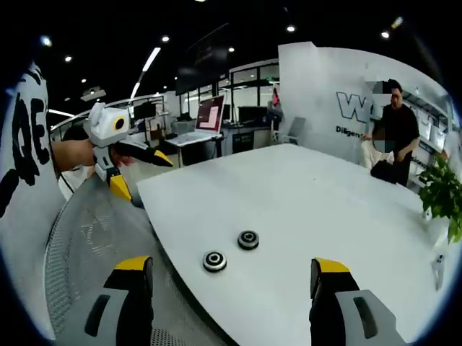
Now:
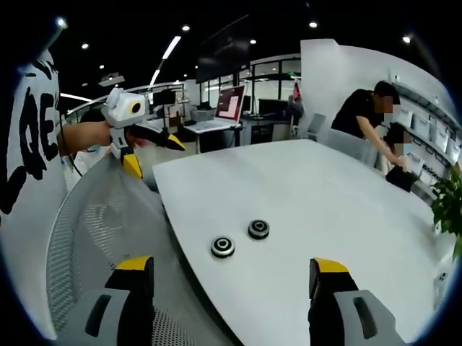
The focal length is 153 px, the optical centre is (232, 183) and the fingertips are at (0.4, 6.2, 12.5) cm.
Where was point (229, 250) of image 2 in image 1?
[221, 264]
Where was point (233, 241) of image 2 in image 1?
[224, 254]
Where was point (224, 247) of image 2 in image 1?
[216, 261]
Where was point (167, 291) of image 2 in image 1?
[162, 306]
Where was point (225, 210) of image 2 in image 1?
[213, 223]
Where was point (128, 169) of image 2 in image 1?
[116, 191]
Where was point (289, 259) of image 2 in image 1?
[282, 267]
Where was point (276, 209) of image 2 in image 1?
[264, 218]
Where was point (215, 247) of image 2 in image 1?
[207, 262]
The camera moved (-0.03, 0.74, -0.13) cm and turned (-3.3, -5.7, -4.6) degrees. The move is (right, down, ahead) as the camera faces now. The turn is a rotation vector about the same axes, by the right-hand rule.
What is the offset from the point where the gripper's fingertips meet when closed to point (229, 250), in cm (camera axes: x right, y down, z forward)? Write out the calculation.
Match in image 1: (221, 264)
Lens distortion: small
Without the rotation = (221, 264) rotated by (3.3, 5.7, 4.6) degrees = (230, 252)
Disparity in y = 252 - 250 = 2 px, too small to triangulate
Estimated depth ~ 24.4 cm
Right of the camera ~ -0.5 cm
Down from the camera ~ 11.4 cm
Offset = (right, down, depth) - fingertips = (-0.5, 11.4, 24.4) - (0.4, 6.2, 12.5) = (-0.9, 5.2, 11.9) cm
Would the fingertips close on that exact spot? no
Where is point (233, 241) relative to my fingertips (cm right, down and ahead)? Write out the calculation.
Match in image 1: (224, 254)
Lens distortion: small
Without the rotation = (224, 254) rotated by (3.3, 5.7, 4.6) degrees = (234, 243)
Disparity in y = 243 - 241 = 2 px, too small to triangulate
Estimated depth ~ 26.3 cm
Right of the camera ~ 0.2 cm
Down from the camera ~ 10.4 cm
Offset = (right, down, depth) - fingertips = (0.2, 10.4, 26.3) - (0.4, 6.2, 12.5) = (-0.2, 4.2, 13.8) cm
Would the fingertips close on that exact spot? no
